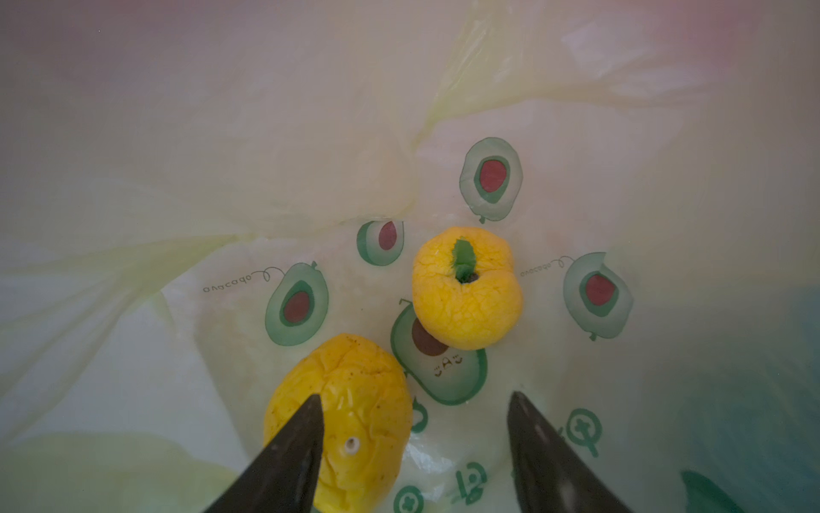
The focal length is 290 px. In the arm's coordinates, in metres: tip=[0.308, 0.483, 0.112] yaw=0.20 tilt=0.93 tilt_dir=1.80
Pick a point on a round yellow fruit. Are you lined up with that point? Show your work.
Round yellow fruit: at (466, 289)
Where the gripper would land if it went straight down: (417, 403)
Offset right in the image: about 0.027 m
Offset up in the image: about 0.050 m
Image right, in the arm's axes = (cos(yaw), sin(yaw)) = (cos(0.20), sin(0.20)) = (0.980, 0.199)
Image up, in the arm's axes = (-sin(yaw), cos(yaw)) = (-0.199, 0.980)
Move = offset right * image right + offset up * image up = 0.027 * (0.980, 0.199) + 0.050 * (-0.199, 0.980) = (0.017, 0.054) m
New position = tip + move = (0.308, 0.483) + (0.017, 0.054) = (0.325, 0.537) m
Length of the move = sqrt(0.017^2 + 0.054^2) = 0.057 m
Lined up (within 0.02 m)? 0.057 >= 0.02, so no
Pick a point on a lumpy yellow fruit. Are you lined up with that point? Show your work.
Lumpy yellow fruit: at (355, 413)
Where the gripper would land if it went straight down: (417, 403)
Offset right in the image: about -0.024 m
Offset up in the image: about -0.002 m
Image right, in the arm's axes = (cos(yaw), sin(yaw)) = (cos(0.20), sin(0.20)) = (0.980, 0.199)
Image up, in the arm's axes = (-sin(yaw), cos(yaw)) = (-0.199, 0.980)
Move = offset right * image right + offset up * image up = -0.024 * (0.980, 0.199) + (-0.002) * (-0.199, 0.980) = (-0.023, -0.007) m
New position = tip + move = (0.308, 0.483) + (-0.023, -0.007) = (0.285, 0.476) m
Length of the move = sqrt((-0.023)^2 + (-0.007)^2) = 0.024 m
Lined up (within 0.02 m)? 0.024 >= 0.02, so no
